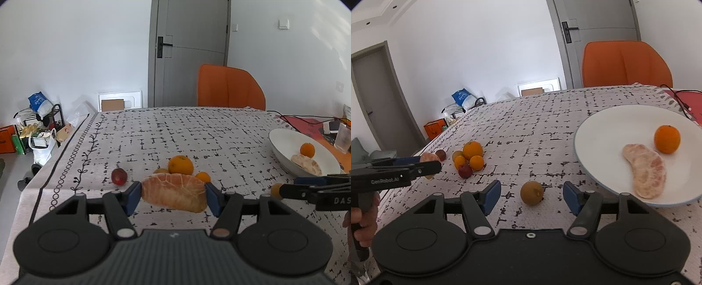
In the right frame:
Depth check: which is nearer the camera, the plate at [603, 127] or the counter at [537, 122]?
the plate
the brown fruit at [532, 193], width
0.026 metres
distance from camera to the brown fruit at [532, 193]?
0.172 metres
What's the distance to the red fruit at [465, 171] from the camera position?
0.244 metres
